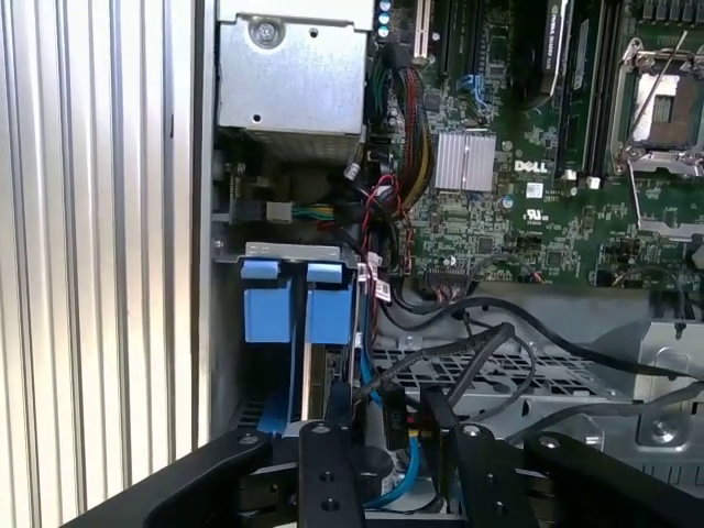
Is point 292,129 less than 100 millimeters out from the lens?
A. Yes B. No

B

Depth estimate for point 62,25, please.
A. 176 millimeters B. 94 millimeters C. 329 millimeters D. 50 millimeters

C

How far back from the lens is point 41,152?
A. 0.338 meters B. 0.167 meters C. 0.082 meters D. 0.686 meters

A

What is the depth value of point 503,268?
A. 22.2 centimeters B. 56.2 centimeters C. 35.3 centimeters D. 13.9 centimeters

C

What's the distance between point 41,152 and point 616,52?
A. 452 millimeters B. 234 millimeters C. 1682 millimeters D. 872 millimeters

A

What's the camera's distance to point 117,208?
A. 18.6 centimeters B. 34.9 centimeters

B

